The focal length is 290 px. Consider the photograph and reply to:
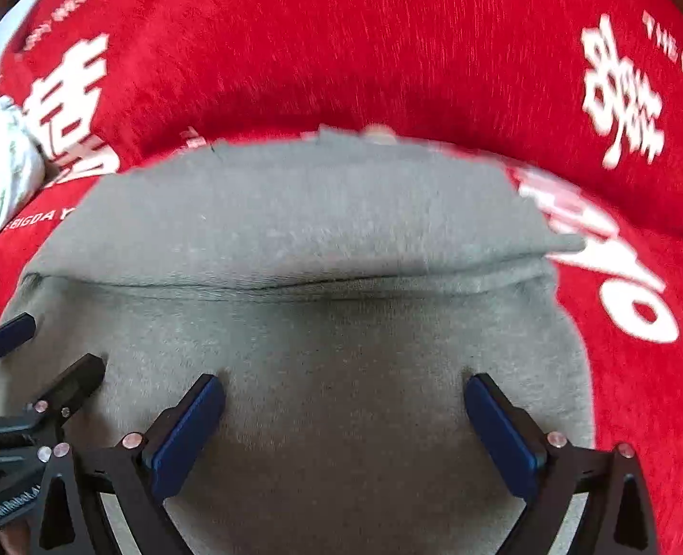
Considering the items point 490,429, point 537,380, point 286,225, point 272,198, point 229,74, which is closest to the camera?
point 490,429

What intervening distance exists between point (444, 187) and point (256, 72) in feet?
0.734

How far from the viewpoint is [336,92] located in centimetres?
25.5

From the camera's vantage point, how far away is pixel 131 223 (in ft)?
0.560

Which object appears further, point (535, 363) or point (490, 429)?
point (535, 363)

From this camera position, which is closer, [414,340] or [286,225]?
[414,340]

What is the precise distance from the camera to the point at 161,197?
0.207 m

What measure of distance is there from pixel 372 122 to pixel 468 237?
0.197 metres

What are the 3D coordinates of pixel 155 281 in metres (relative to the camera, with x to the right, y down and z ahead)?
(-0.093, 0.001, 0.126)

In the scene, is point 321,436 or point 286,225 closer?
point 321,436

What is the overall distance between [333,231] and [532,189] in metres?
0.224

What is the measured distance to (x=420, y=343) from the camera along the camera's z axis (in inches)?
4.63

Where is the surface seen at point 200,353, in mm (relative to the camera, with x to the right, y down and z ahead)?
(-63, 33, 116)

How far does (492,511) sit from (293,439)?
0.080 m

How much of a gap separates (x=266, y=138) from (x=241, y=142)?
0.031 metres

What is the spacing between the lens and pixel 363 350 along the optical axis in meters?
0.117

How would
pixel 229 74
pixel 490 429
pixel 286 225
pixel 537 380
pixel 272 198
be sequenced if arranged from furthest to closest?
pixel 229 74
pixel 272 198
pixel 286 225
pixel 537 380
pixel 490 429

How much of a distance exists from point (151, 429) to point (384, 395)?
8.3 cm

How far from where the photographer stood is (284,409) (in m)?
0.101

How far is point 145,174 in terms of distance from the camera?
25.1 cm

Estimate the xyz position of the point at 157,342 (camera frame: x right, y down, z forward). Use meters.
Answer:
(-0.088, 0.030, 0.119)

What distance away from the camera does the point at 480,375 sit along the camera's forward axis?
0.319 ft

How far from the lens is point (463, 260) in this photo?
0.410ft
